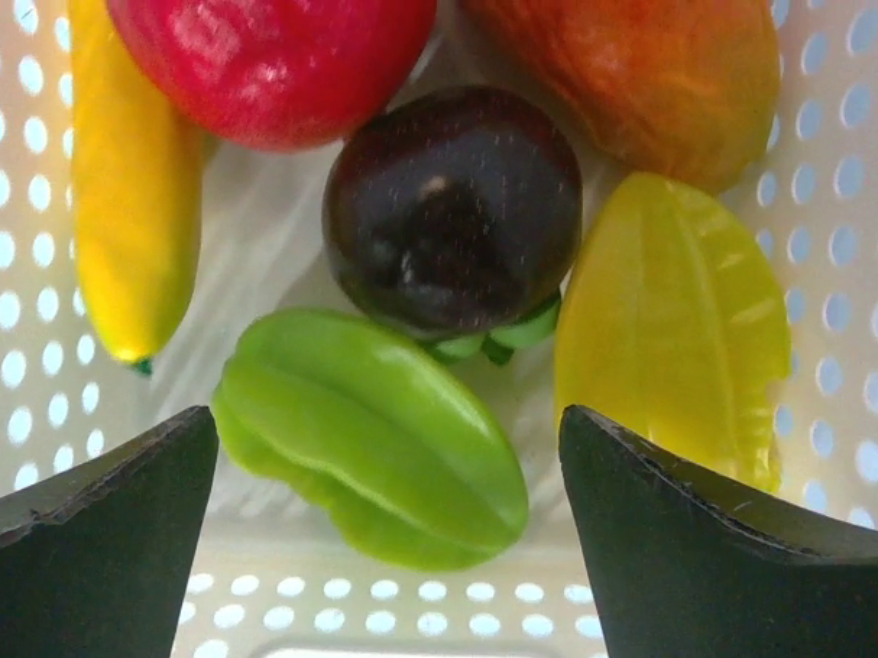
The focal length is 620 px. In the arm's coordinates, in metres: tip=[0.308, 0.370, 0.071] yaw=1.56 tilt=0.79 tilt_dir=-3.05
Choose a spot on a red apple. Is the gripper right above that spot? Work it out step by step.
Red apple: pixel (278, 71)
Spot straight below the gripper: (390, 412)
Gap right in the image ≈ -0.021 m
Gap up in the image ≈ 0.077 m
Image right, in the arm's axes = (cos(yaw), sin(yaw)) = (cos(1.56), sin(1.56)) = (0.011, 1.000)
Image up, in the arm's axes = (-sin(yaw), cos(yaw)) = (-1.000, 0.011)
Move = gap right * image right + gap up * image up = -0.021 * (0.011, 1.000) + 0.077 * (-1.000, 0.011) = (-0.077, -0.020) m
New position = tip + move = (0.308, 0.370) + (-0.077, -0.020) = (0.231, 0.350) m
Length of the move = sqrt((-0.077)^2 + (-0.020)^2) = 0.080 m
Lined up (within 0.02 m)? 0.080 >= 0.02, so no
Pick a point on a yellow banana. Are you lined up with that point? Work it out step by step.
Yellow banana: pixel (138, 148)
Spot straight below the gripper: (390, 412)
Gap right in the image ≈ -0.065 m
Gap up in the image ≈ 0.066 m
Image right, in the arm's axes = (cos(yaw), sin(yaw)) = (cos(1.56), sin(1.56)) = (0.011, 1.000)
Image up, in the arm's axes = (-sin(yaw), cos(yaw)) = (-1.000, 0.011)
Move = gap right * image right + gap up * image up = -0.065 * (0.011, 1.000) + 0.066 * (-1.000, 0.011) = (-0.067, -0.064) m
New position = tip + move = (0.308, 0.370) + (-0.067, -0.064) = (0.241, 0.306) m
Length of the move = sqrt((-0.067)^2 + (-0.064)^2) = 0.093 m
Lined up (within 0.02 m)? 0.093 >= 0.02, so no
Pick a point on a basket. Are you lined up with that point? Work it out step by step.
Basket: pixel (867, 198)
Spot straight below the gripper: (390, 412)
Gap right in the image ≈ 0.109 m
Gap up in the image ≈ 0.053 m
Image right, in the arm's axes = (cos(yaw), sin(yaw)) = (cos(1.56), sin(1.56)) = (0.011, 1.000)
Image up, in the arm's axes = (-sin(yaw), cos(yaw)) = (-1.000, 0.011)
Move = gap right * image right + gap up * image up = 0.109 * (0.011, 1.000) + 0.053 * (-1.000, 0.011) = (-0.052, 0.110) m
New position = tip + move = (0.308, 0.370) + (-0.052, 0.110) = (0.256, 0.480) m
Length of the move = sqrt((-0.052)^2 + 0.110^2) = 0.122 m
Lined up (within 0.02 m)? 0.122 >= 0.02, so no
